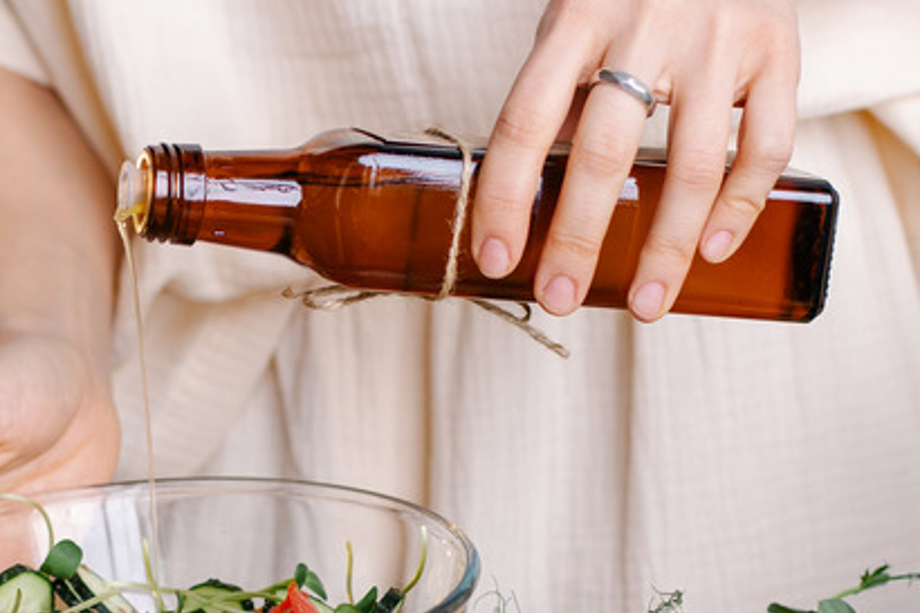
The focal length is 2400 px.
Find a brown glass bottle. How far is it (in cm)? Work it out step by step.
Position in the image: (411, 225)
Opposite edges: (122, 185), (829, 266)
Span in pixels = sqrt((829 - 122)^2 + (266 - 185)^2) = 712 px
Physical span ≈ 25.9 cm
Depth = focal length * physical span / span in pixels = 2400 * 25.9 / 712 = 87.3 cm
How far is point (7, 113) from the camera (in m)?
1.151
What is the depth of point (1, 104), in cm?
115.3
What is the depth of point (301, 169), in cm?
87.1
